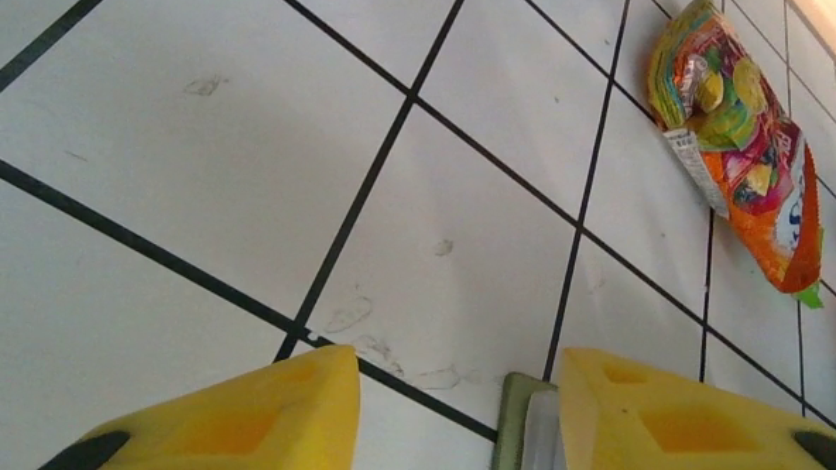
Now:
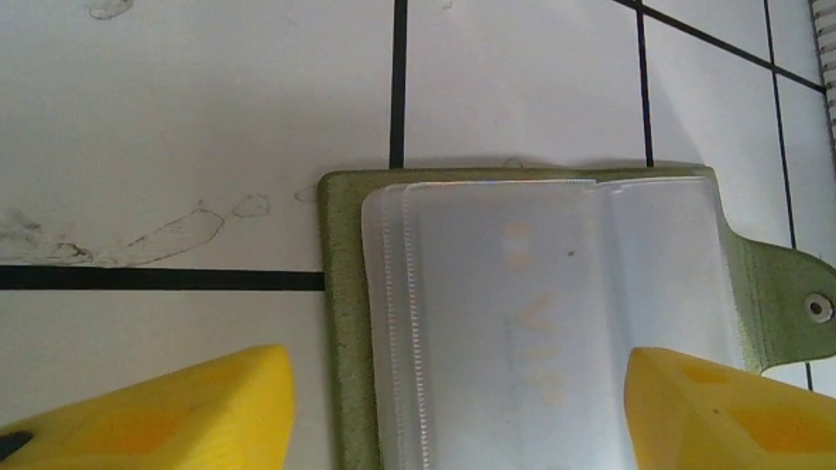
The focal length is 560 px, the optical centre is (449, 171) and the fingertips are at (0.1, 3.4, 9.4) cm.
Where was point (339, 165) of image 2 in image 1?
[519, 368]
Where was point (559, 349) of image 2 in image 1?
out of view
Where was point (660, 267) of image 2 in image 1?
out of view
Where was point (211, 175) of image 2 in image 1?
[460, 351]
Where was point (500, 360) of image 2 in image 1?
out of view
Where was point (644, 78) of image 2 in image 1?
[702, 374]
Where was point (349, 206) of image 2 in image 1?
[521, 396]
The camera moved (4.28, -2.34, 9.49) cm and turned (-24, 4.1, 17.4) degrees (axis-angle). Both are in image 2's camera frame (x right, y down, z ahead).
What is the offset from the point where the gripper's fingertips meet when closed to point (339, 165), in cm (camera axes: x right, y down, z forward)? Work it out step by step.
Same point in image 1: (519, 368)
Lens distortion: small
Corrected for the turn = (519, 368) rotated by (24, -4.1, -17.4) degrees = (494, 106)
Disparity in x = 494 − 339 = 155 px
Pixels from centre = 494 − 449 = 45 px
Depth = (focal length × move right − pixels from centre × move ahead) / disparity = (560 × 4.28 − 45 × 9.49) / 155 = (2396.8 − 427.05) / 155 = 1969.75 / 155 = 12.7 cm
Right of the camera = (x − centre x) × depth / focal length = (339 − 449) × 12.7 / 560 = -2.5 cm
Down from the camera = (y − centre y) × depth / focal length = (165 − 171) × 12.7 / 560 = -0.1 cm
Offset = (right, down, depth) − fingertips = (-2.5, -0.1, 12.7) − (0.1, 3.4, 9.4) = (-2.6, -3.5, 3.3) cm
Between the fingers? no
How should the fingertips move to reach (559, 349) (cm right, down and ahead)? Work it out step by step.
Same point in image 1: out of view, so can't triangulate
Depth ≈ 13.9 cm
Right of the camera = (x − centre x) × depth / focal length = (559 − 449) × 13.9 / 560 = 2.7 cm
Down from the camera = (y − centre y) × depth / focal length = (349 − 171) × 13.9 / 560 = 4.4 cm
Offset = (right, down, depth) − fingertips = (2.7, 4.4, 13.9) − (0.1, 3.4, 9.4) = (2.6, 1.0, 4.5) cm
Between the fingers? no
